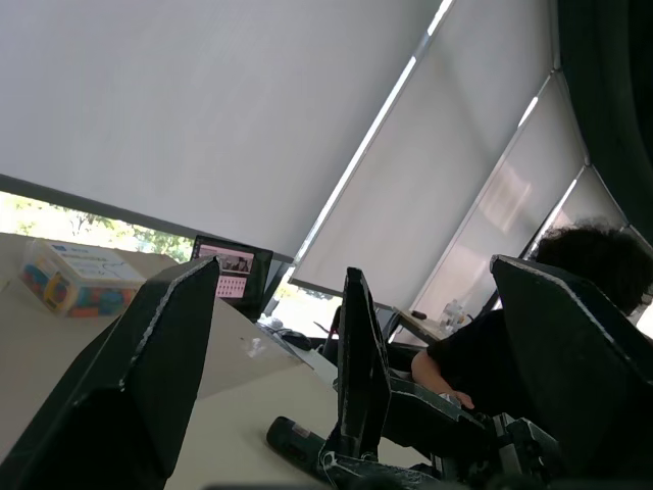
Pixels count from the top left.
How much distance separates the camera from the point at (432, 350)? 37.2 inches
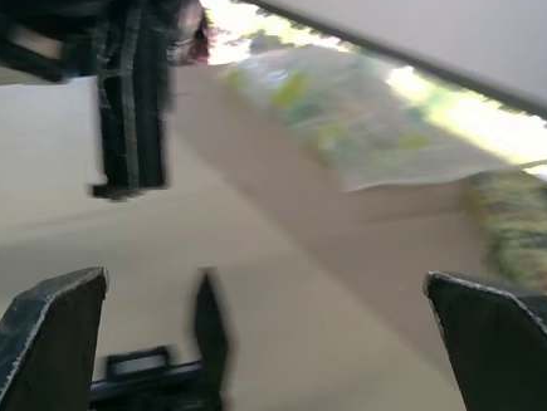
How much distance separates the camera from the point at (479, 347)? 3.4 inches
